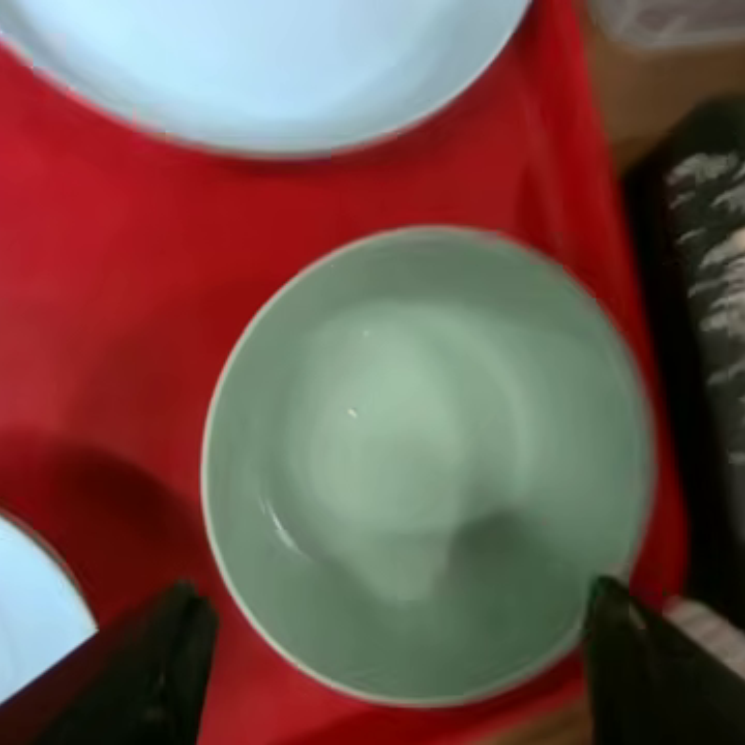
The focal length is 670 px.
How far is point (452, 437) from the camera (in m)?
0.208
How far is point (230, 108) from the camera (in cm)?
19.4
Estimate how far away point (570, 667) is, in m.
0.217
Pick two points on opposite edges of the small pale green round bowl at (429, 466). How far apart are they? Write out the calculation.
Actual span ≈ 12.0 cm
Edge pixels: (260, 635), (595, 300)
Span in pixels = √((595 − 260)² + (635 − 300)²) = 474 px
